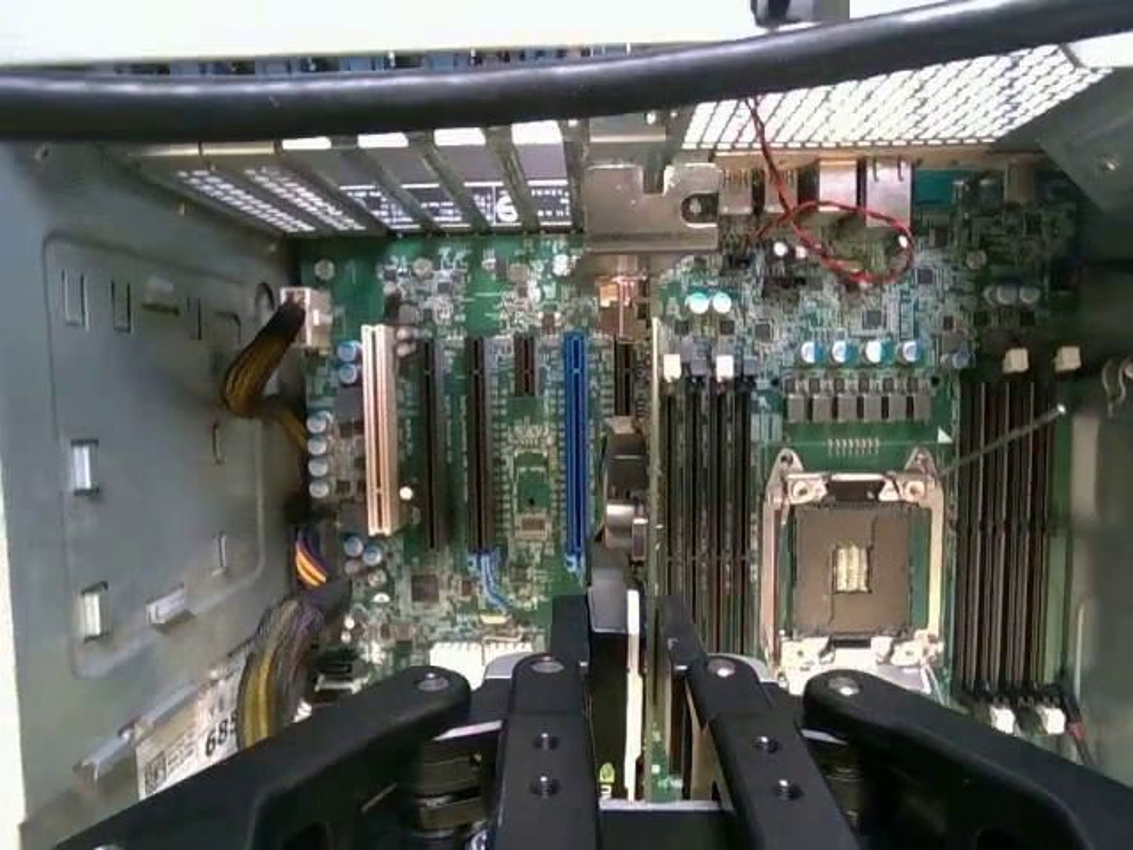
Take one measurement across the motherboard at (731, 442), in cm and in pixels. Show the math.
True size ≈ 31.7 cm
Edges: (308, 432), (1067, 450)
Apparent size = √((1067 − 308)² + (450 − 432)²) = 759 px
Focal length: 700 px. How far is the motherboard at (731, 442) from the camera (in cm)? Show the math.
Depth = focal length × true size / apparent size = 700 × 31.7 / 759 = 29.2 cm
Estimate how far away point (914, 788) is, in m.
0.093
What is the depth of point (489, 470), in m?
0.293
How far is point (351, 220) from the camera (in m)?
0.263
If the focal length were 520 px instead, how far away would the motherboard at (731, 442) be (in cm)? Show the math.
Depth = focal length × true size / apparent size = 520 × 31.7 / 759 = 21.7 cm
